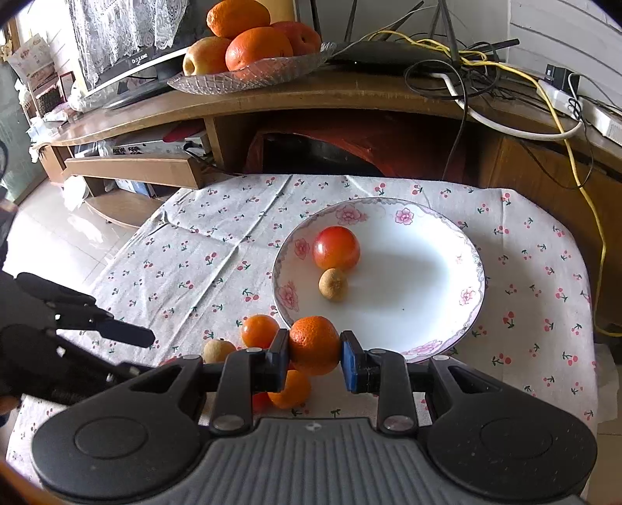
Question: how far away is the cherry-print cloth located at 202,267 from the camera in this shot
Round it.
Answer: 31 cm

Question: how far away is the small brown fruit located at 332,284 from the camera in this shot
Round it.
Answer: 24 cm

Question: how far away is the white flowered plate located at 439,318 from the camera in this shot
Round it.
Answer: 22 cm

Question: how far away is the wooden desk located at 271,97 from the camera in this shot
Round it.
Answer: 30 cm

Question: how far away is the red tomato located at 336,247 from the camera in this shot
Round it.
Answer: 25 cm

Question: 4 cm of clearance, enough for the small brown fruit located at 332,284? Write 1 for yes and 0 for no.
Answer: 1

